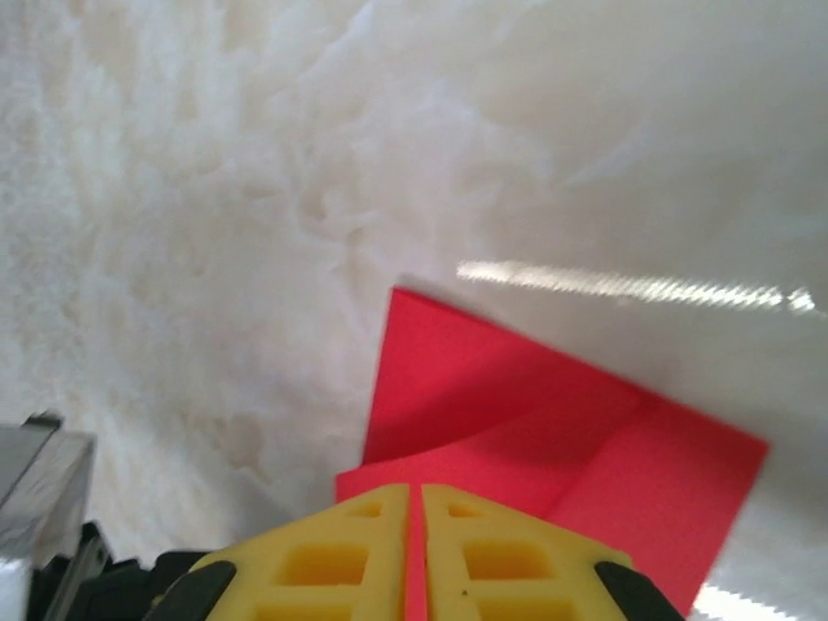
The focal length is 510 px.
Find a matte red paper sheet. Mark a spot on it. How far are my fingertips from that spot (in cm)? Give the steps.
Where the fingertips would meet: at (417, 508), depth ≈ 9.3 cm
Matte red paper sheet: at (487, 413), depth ≈ 13.2 cm
Ahead = object depth - fingertip depth = 13.2 - 9.3 = 3.9 cm
Right of the fingertips ≈ 1.8 cm
Down from the fingertips ≈ -1.0 cm
Distance = sqrt(ahead^2 + right^2 + down^2) = sqrt(3.9^2 + 1.8^2 + (-1.0)^2) = 4.4 cm
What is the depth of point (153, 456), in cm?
27.6
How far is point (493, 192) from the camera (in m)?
0.12
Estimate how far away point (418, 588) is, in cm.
15.3
